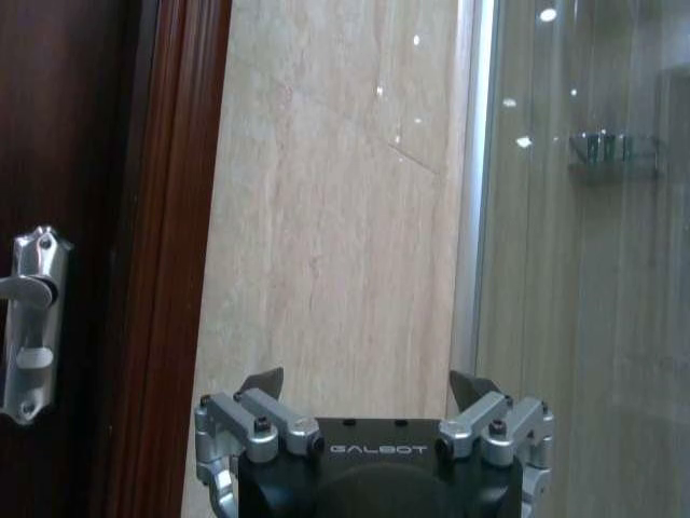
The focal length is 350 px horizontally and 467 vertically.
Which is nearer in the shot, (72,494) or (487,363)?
(72,494)

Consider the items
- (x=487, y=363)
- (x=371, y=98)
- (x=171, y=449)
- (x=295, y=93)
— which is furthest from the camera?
(x=487, y=363)

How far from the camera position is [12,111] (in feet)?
1.090

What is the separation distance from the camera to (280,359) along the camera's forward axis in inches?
16.40

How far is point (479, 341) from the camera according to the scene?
0.650m

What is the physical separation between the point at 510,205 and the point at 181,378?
58.2 cm

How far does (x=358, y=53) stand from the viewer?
0.498m

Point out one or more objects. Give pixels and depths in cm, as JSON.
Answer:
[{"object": "door handle", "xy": [28, 324], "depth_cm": 32.5}]

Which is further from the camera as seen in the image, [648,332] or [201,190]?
[648,332]

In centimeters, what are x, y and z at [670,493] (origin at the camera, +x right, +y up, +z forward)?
(42.2, -22.7, 46.4)

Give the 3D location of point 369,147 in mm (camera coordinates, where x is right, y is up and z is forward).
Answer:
(27, 127, 511)

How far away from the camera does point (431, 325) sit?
2.008 feet

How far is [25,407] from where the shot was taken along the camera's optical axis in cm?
32.8

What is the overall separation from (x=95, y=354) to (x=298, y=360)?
0.686 ft

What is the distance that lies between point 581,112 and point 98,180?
708 millimetres

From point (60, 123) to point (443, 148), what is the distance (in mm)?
546

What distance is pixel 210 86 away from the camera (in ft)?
1.115

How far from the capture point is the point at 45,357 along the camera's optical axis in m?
0.335
